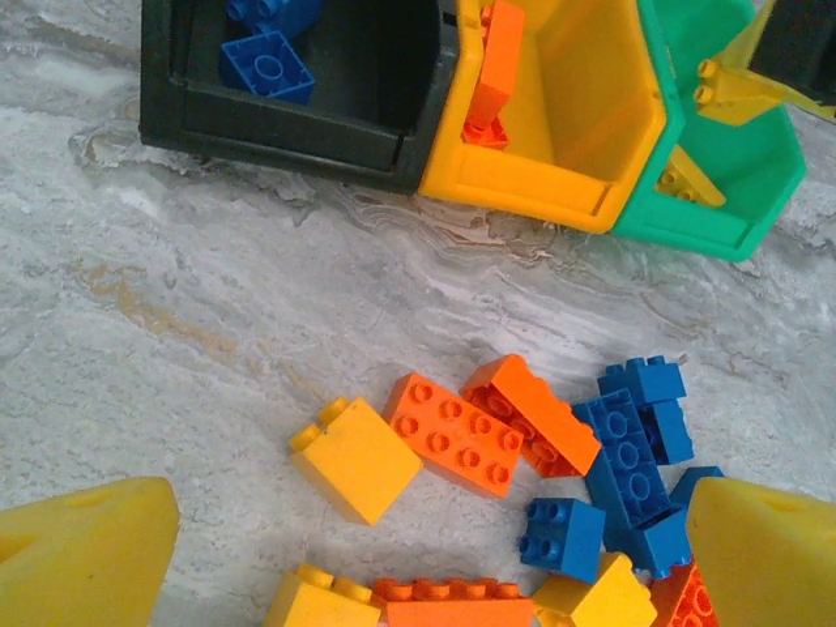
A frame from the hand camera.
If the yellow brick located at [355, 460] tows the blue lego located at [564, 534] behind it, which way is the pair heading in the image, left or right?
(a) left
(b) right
a
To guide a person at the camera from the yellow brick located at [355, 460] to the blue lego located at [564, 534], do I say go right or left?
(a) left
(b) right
b
